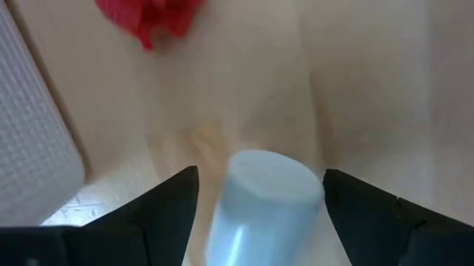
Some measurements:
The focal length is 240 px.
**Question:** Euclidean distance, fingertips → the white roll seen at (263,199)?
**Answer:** 0.7 in

